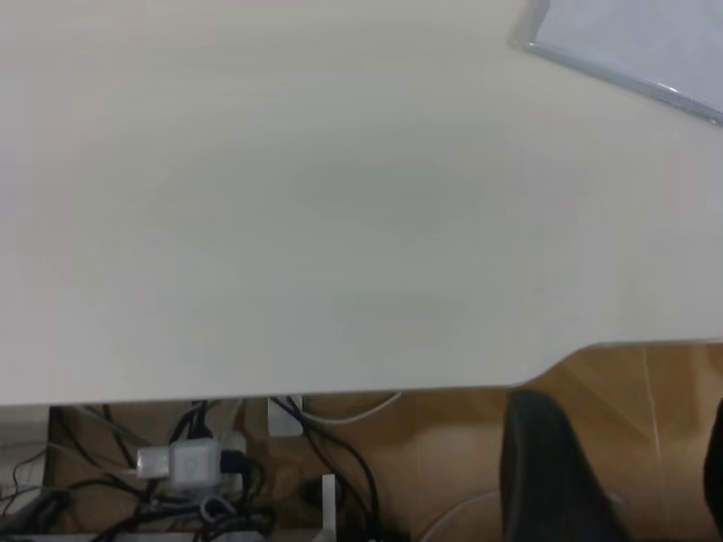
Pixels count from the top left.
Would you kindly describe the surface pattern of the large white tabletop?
Plain and smooth, without a clear pattern
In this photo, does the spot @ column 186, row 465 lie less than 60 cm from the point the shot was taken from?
Nope.
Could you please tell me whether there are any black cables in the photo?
Yes, there are black cables at the lower left.
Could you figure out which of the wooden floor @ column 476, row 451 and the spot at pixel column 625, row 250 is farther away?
The wooden floor @ column 476, row 451.
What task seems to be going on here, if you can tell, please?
Unclear; possibly moving over a mostly empty table
